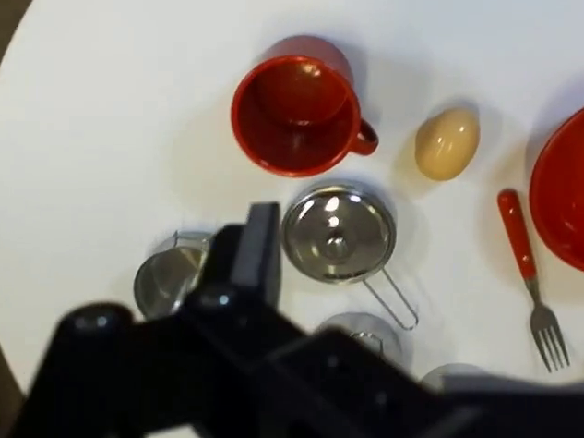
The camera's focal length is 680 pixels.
Estimate how far from the lens the egg is. Answer in a sentence.
From where the picture was taken, the egg is about 53 cm away.
To grasp the egg, what opening width is needed? Tell me briefly.
The egg is roughly 5 cm across.
So how far is the table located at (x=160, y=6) from the egg located at (x=448, y=145)? Answer in a sentence.
The direct distance between the table and the egg works out to 25 cm.
